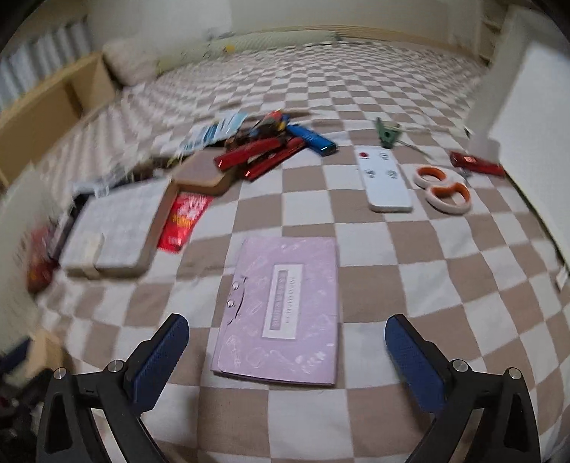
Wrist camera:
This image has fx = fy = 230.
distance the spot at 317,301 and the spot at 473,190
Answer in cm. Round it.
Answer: Approx. 19 centimeters.
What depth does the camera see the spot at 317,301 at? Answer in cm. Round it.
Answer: Approx. 13 centimeters.
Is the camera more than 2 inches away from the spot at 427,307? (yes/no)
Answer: Yes.
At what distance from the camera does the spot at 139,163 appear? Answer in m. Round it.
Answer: Approx. 0.25 meters.
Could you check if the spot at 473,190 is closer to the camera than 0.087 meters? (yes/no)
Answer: No.
